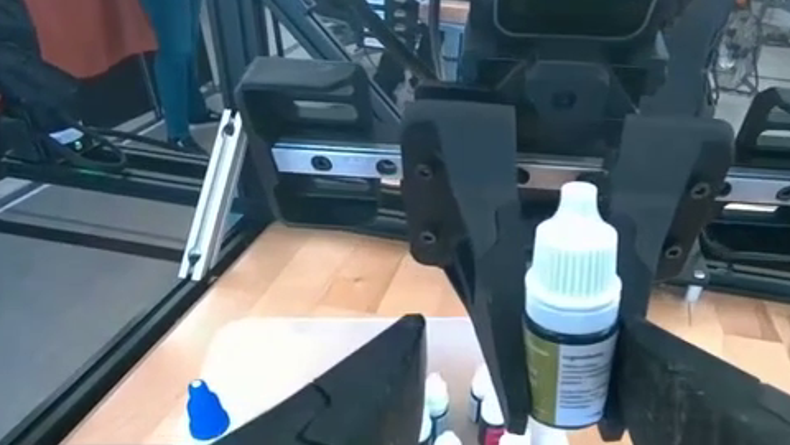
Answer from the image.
left or right to line up w/ the blue pointed cap at (x=203, y=409)?
Options: right | left
left
How far above or below the gripper's pointing line does the blue pointed cap at (x=203, y=409) sit in the in-hand camera?
Options: 0.07 m down | 0.07 m up
0.07 m down
If the gripper moves 0.058 m in the direction it points, is it still short of the blue pointed cap at (x=203, y=409), or not?
Options: Yes | No
Yes
